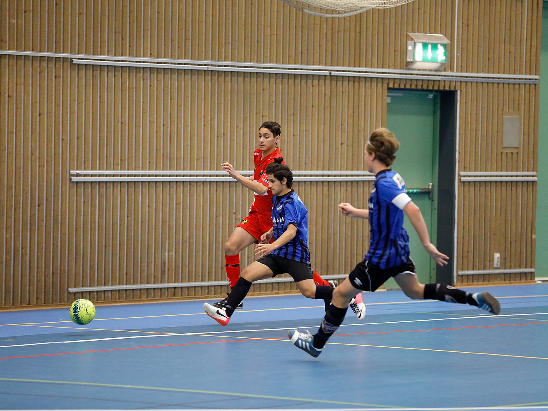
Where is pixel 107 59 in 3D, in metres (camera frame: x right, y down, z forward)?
(-2.30, -2.01, 18.86)

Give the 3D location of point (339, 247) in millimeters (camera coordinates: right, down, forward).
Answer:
(1050, 666, 21799)

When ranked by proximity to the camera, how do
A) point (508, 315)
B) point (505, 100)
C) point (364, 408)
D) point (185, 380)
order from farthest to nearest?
point (505, 100)
point (508, 315)
point (185, 380)
point (364, 408)

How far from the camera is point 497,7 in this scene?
916 inches

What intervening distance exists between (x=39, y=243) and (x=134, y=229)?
158cm

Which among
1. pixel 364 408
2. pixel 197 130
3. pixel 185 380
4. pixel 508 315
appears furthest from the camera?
pixel 197 130

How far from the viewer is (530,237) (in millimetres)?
23977

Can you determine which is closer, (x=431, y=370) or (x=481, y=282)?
(x=431, y=370)

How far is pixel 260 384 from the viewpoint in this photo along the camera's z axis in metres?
9.87

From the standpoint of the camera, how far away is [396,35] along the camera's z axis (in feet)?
72.6

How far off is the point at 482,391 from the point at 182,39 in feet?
36.8

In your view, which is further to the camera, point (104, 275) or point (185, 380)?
point (104, 275)

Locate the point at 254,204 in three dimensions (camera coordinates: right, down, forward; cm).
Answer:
(-23, -2, 1591)

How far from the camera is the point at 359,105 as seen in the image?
71.7 ft

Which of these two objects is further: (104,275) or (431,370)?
(104,275)

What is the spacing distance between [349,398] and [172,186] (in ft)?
36.1

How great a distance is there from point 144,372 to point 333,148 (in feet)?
37.0

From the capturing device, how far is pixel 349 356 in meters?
11.9

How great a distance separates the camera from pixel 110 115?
19.1m

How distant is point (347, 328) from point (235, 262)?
1793mm

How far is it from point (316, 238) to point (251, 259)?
3.95 ft

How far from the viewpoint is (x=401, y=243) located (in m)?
10.6

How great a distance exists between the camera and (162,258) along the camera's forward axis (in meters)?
19.8
